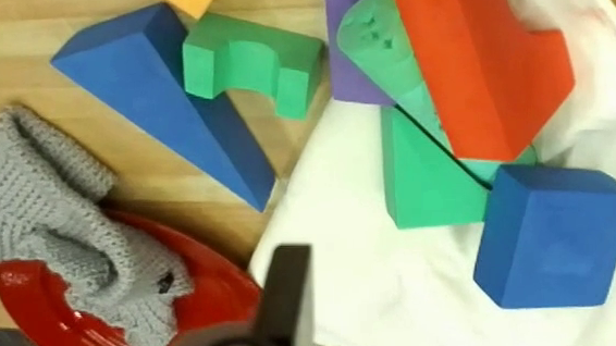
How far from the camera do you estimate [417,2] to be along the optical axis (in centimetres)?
36.5

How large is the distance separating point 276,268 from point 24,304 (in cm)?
64.6

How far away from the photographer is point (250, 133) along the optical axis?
0.561 m

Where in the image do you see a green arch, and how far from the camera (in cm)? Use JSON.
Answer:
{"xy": [249, 53], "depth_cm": 49.3}

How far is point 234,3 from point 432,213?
17.7 centimetres

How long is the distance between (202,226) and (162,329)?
0.119m

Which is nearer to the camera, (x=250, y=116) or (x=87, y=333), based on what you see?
(x=250, y=116)

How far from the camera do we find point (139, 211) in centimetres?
65.1

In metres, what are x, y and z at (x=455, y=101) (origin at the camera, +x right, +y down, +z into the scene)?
(0.072, -0.035, 0.385)

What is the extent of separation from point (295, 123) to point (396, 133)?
4.36 inches

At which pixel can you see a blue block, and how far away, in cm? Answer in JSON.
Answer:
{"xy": [559, 239], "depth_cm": 43.6}

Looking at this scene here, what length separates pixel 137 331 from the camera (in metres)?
0.703

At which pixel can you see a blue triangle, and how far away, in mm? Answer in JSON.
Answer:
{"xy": [157, 88], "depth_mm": 509}

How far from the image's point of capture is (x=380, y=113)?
0.491m

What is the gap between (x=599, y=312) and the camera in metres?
0.516

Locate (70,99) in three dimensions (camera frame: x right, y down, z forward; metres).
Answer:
(-0.167, -0.052, 0.589)

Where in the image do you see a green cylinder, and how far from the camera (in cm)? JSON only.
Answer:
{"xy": [377, 32], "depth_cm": 38.7}

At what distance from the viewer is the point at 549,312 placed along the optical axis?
0.521 metres

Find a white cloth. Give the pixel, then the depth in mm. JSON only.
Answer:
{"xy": [386, 289], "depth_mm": 562}

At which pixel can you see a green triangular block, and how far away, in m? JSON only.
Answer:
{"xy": [423, 174], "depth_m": 0.465}

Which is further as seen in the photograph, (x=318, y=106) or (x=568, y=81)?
(x=318, y=106)

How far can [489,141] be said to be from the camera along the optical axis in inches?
15.35

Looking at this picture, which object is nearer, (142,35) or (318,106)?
(142,35)
